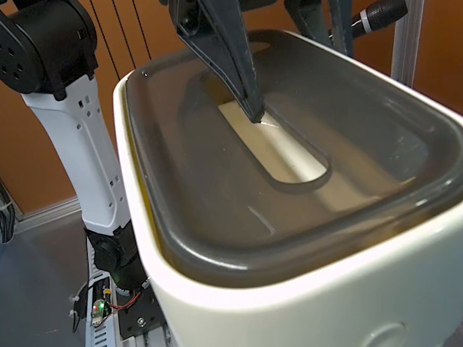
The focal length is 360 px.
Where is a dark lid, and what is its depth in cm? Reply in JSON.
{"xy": [249, 227], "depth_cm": 10.1}
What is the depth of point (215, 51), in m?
0.197
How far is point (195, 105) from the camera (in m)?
0.174
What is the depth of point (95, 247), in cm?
48.8
